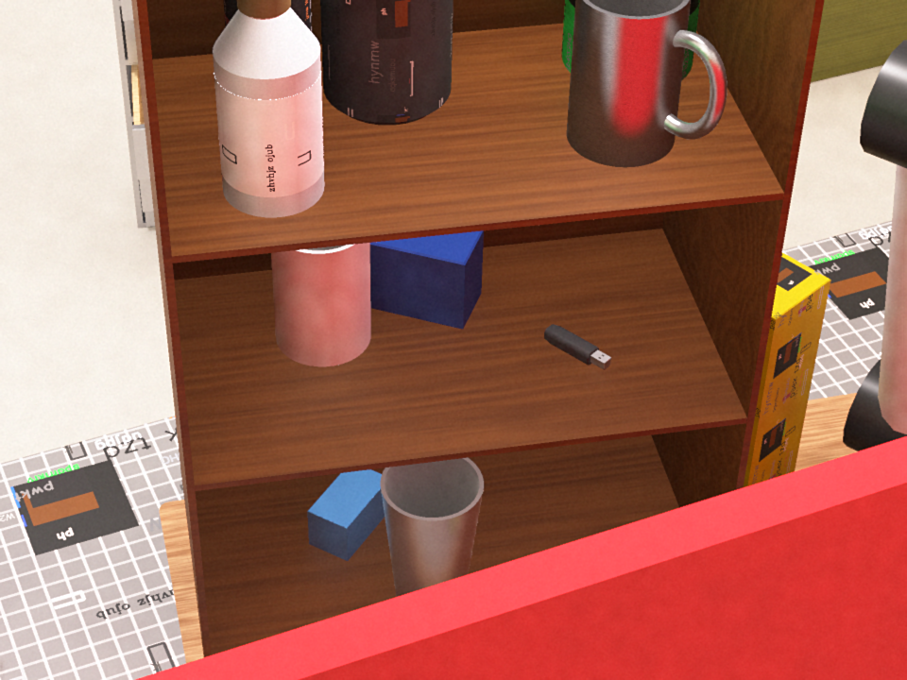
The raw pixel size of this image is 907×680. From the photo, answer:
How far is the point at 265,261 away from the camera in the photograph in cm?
138.9

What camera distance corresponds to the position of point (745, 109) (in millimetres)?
1217

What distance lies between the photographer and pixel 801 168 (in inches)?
115.96

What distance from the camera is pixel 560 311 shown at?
136.6 cm

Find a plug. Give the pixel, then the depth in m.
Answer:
[576, 347], 1.321 m

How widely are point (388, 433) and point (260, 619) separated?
0.21 meters

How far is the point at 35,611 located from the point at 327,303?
0.33m

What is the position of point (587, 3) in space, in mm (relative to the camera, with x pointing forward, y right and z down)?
(1123, 78, -197)

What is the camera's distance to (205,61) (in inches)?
49.62

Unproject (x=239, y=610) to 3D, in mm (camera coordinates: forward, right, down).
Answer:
(1395, -155, 197)

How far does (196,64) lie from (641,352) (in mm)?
361

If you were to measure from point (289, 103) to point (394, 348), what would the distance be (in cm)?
28.8

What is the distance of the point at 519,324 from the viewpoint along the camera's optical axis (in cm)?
135.4

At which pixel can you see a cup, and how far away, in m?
(431, 538), 1.324 m

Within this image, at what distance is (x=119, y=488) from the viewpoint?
1493 mm

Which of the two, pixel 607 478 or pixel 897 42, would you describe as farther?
pixel 897 42

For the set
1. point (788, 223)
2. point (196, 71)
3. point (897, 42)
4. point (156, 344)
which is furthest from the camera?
point (897, 42)

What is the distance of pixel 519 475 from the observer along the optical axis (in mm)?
1505

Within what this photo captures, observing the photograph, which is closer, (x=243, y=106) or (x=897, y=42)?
(x=243, y=106)
